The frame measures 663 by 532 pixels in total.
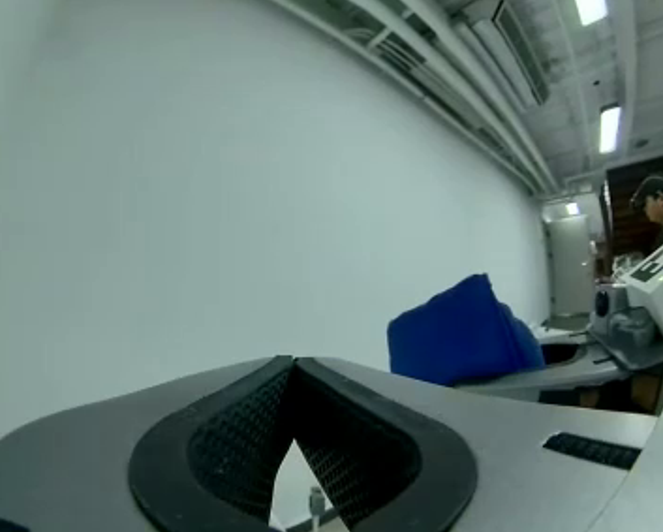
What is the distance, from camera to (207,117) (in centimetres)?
88.9

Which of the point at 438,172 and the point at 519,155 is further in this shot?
the point at 519,155

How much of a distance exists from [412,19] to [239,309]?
190.0 cm

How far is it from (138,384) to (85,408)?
2.998 feet

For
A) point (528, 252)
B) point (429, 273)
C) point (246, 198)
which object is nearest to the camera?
point (246, 198)

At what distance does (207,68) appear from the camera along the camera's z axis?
88.1 centimetres

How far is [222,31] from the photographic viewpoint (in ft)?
2.999

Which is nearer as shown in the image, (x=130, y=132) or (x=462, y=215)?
(x=130, y=132)

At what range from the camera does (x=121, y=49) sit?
65.3 centimetres

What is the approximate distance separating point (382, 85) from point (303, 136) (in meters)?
0.878

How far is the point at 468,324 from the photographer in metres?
0.190

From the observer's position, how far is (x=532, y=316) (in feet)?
11.848

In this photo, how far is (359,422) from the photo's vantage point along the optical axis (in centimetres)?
7.9

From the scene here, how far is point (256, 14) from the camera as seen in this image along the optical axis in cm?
102.7

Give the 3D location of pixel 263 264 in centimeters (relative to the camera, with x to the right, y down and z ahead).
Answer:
(-25.1, -0.4, 104.1)

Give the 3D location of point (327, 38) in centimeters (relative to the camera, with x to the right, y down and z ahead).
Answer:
(1.9, -131.1, 133.7)

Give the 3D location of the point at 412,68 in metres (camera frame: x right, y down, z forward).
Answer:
(0.624, -1.376, 1.722)

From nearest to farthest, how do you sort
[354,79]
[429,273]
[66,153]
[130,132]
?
[66,153] → [130,132] → [354,79] → [429,273]

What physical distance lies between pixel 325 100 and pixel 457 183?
4.576 ft

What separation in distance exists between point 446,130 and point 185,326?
237.7cm

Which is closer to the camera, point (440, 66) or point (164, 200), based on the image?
point (164, 200)

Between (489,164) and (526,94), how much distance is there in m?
0.924

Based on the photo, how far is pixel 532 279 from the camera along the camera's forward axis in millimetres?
3690
